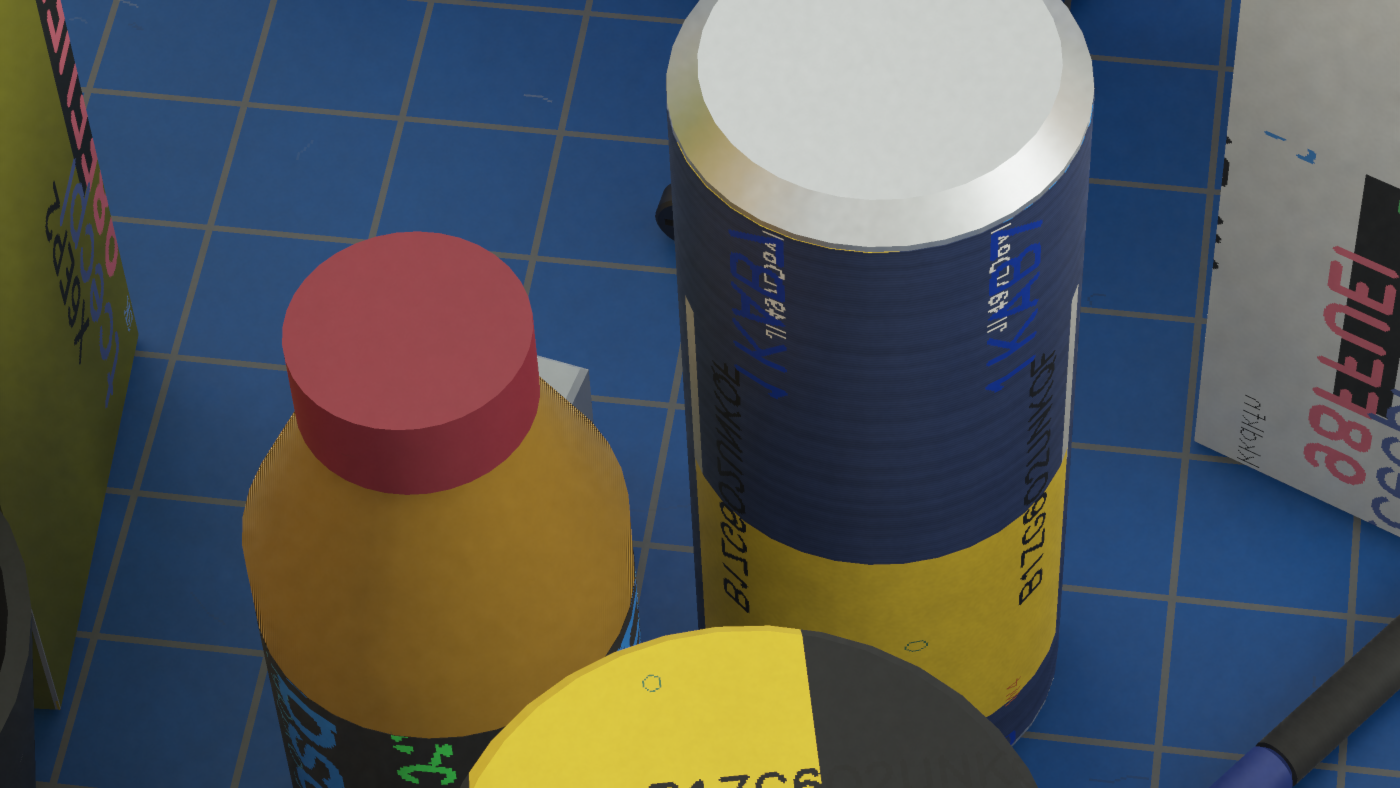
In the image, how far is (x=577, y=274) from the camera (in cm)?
65.6

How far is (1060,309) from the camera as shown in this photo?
1.707ft

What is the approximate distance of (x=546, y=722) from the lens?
42.9 centimetres

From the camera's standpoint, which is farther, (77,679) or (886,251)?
(77,679)

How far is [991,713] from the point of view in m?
0.582

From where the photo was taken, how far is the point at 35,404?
584mm

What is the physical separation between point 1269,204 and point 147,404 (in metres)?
0.182

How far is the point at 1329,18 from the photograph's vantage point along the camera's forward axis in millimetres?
543

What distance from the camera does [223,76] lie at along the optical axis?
0.684 metres

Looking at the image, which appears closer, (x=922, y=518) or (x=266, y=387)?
(x=922, y=518)

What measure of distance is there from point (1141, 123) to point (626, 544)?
187 mm

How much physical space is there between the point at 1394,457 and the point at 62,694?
201 mm

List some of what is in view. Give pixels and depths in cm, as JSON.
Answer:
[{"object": "can", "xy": [884, 323], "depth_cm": 50.2}]

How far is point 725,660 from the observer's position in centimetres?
43.3

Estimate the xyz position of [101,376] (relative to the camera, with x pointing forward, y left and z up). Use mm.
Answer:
(625, 92, 3)

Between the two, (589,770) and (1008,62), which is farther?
(1008,62)

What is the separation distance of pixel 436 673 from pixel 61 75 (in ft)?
0.438

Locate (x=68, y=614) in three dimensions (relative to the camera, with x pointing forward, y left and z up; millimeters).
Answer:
(610, 94, -33)
